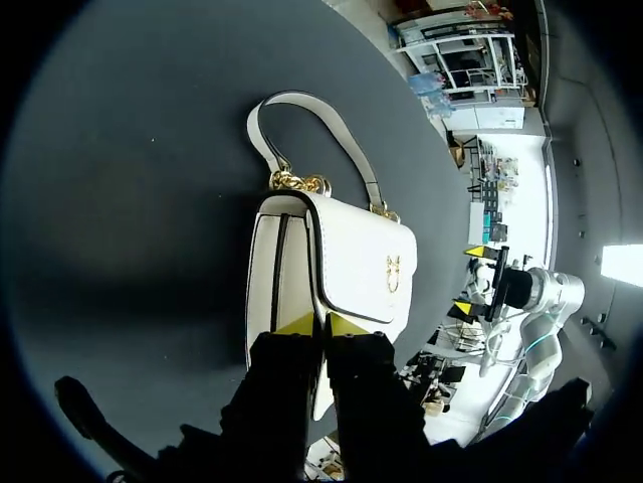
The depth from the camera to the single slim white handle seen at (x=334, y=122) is 0.19 m.
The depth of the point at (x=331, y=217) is 0.10 m.
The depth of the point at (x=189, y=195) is 0.12 m.
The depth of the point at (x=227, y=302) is 0.14 m.
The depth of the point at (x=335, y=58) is 0.19 m.
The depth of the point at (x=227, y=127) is 0.13 m.
